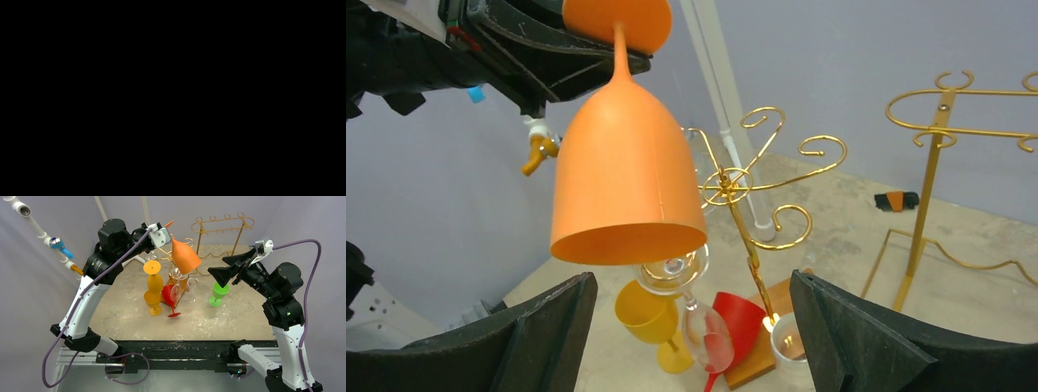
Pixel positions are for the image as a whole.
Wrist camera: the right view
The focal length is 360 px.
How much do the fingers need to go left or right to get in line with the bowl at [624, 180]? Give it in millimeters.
The left/right displacement of the bowl at [624, 180] relative to the tool tip is 32 mm to the left.
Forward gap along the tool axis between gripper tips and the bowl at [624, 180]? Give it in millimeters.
To be level with the bowl at [624, 180], the gripper must still advance 37 mm.
